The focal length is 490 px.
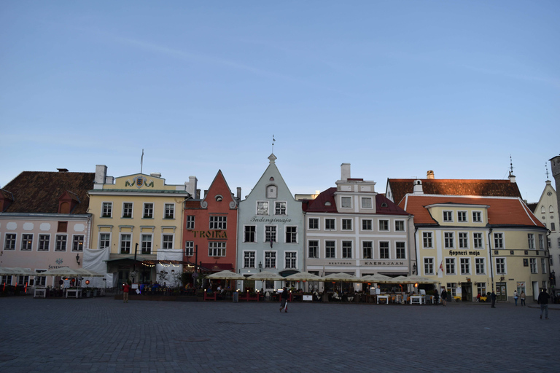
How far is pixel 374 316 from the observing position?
25.4 m

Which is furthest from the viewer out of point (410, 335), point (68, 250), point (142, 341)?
point (68, 250)

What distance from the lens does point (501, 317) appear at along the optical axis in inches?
1057

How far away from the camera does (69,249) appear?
4850 centimetres

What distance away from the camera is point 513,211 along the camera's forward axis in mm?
54562

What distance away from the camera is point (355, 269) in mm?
49938

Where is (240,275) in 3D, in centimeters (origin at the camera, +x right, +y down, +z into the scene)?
(-320, 719, 3972)

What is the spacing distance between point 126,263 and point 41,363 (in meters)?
36.7

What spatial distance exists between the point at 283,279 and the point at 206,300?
6.32 metres

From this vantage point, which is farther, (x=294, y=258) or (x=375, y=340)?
(x=294, y=258)

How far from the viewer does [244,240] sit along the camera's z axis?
4978cm

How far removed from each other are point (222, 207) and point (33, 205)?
19.2 meters

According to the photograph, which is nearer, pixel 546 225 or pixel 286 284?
pixel 286 284

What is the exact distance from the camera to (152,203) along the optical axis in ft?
165

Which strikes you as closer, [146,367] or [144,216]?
[146,367]

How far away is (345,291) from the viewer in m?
48.5

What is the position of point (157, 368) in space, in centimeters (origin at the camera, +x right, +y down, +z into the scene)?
(-247, 368, 998)

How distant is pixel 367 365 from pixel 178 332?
307 inches

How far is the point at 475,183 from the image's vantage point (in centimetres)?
6338

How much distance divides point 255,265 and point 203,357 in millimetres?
38197

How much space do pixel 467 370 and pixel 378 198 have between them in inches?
1717

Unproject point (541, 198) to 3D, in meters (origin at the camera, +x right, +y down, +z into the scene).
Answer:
(38.65, 1.78, 72.94)

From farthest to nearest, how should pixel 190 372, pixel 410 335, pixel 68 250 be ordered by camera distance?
pixel 68 250, pixel 410 335, pixel 190 372
